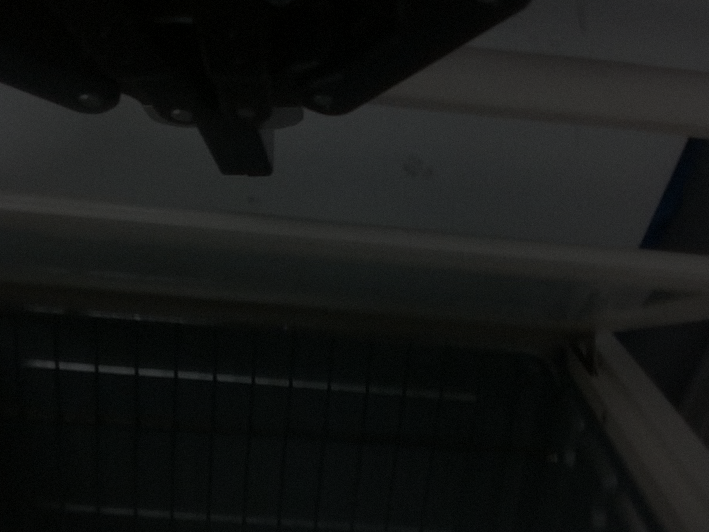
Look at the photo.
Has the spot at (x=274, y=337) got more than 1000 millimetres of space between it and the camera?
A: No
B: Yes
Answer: A
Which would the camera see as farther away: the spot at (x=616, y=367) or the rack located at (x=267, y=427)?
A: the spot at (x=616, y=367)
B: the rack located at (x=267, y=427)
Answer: B
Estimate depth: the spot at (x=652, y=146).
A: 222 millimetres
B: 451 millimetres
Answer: B
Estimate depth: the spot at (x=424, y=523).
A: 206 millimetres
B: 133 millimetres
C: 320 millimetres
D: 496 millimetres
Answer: D
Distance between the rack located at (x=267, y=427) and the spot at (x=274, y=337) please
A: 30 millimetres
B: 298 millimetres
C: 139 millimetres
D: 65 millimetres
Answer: D
